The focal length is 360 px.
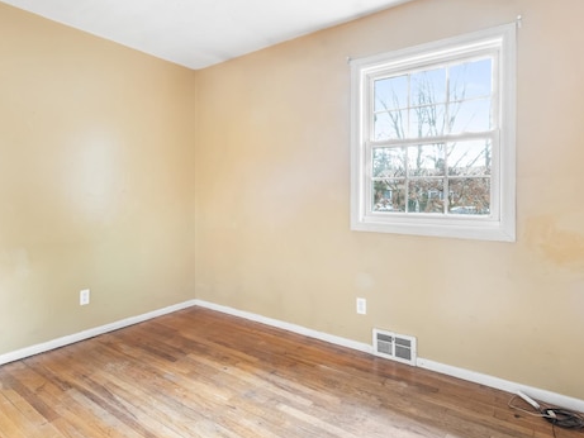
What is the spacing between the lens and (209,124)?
12.5ft

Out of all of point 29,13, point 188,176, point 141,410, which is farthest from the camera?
point 188,176

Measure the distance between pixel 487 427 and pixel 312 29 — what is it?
2983mm

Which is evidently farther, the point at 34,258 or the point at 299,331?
the point at 299,331

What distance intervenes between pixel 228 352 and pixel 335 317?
3.02 ft

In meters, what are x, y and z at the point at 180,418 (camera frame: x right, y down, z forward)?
(-0.63, 1.11, 2.01)

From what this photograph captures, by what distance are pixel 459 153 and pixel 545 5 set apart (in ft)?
3.13

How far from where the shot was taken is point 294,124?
3.22 meters

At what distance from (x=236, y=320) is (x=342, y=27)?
112 inches

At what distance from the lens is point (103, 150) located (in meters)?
3.02

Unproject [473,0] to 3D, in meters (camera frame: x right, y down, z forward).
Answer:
(1.17, -1.44, 2.40)

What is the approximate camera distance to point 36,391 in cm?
216

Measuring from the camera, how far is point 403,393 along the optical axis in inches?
93.8

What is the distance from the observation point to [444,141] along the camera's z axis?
8.67 feet

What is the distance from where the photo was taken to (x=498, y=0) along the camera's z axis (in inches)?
91.5

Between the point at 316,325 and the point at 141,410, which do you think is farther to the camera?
the point at 316,325

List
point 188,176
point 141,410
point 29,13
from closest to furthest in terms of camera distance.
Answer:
point 141,410 → point 29,13 → point 188,176

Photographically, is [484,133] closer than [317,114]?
Yes

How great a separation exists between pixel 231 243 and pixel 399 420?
7.28 feet

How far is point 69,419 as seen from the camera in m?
1.92

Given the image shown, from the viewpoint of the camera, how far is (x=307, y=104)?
3128mm

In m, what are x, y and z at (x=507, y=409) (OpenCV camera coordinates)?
(1.21, 1.08, 2.25)

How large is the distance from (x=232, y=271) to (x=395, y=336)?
67.2 inches
